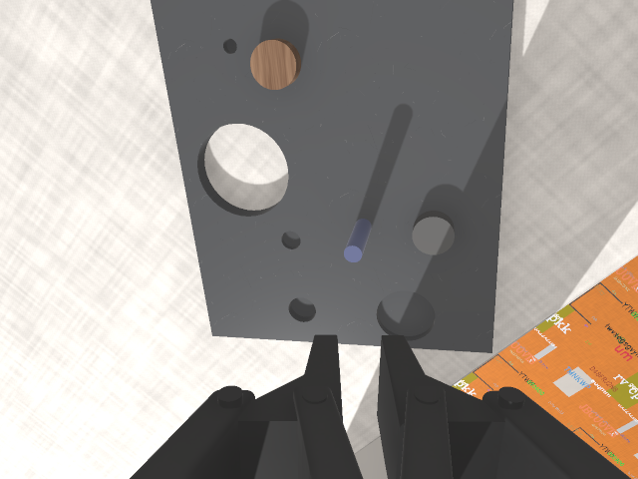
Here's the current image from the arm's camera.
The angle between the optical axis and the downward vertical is 27°.
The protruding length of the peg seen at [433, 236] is 0.9 centimeters.
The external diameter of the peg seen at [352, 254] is 0.9 centimeters.
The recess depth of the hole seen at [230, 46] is 0.5 centimeters.
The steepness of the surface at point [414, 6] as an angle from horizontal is 0°.
